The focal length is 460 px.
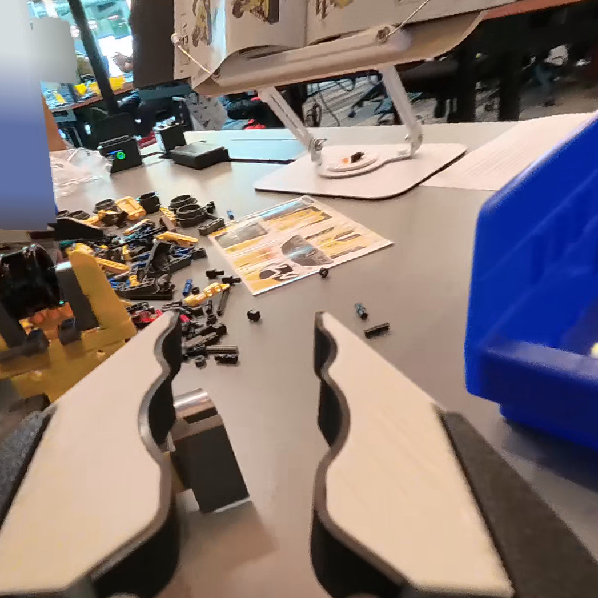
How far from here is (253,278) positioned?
405 millimetres

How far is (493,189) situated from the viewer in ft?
1.540

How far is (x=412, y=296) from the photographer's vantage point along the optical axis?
1.093 feet

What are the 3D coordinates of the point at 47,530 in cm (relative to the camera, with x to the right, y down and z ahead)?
(-3.9, 3.5, 6.2)

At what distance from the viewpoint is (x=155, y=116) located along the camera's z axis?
365.8cm

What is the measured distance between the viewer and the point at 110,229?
24.12 inches

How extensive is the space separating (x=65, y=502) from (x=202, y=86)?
1.873ft

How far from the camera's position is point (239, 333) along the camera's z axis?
331 millimetres

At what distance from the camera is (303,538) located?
18.3 cm

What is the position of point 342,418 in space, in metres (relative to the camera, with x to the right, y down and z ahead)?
(0.008, 0.026, 0.095)

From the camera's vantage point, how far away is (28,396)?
8.23 inches

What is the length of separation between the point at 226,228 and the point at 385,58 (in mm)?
218

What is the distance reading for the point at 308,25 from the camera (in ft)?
1.546

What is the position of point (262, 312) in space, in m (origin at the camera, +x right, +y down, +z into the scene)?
(-0.031, 0.014, 0.352)
